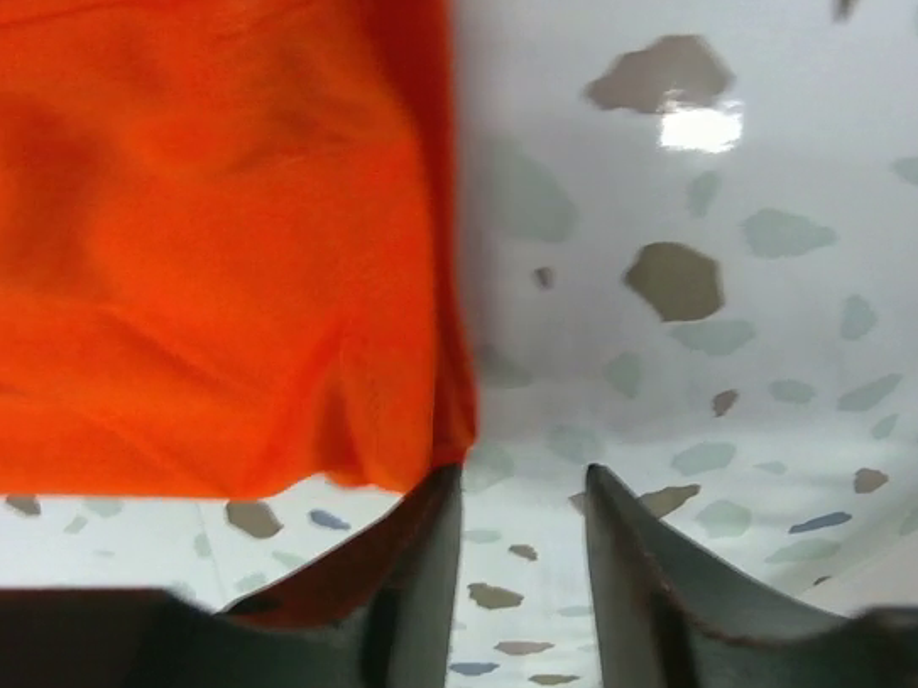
* **lateral move to align with the orange cloth seen at 215,296:** left: 58 millimeters
* **the orange cloth seen at 215,296 forward separation from fingertips along the tool axis:** 13 millimeters
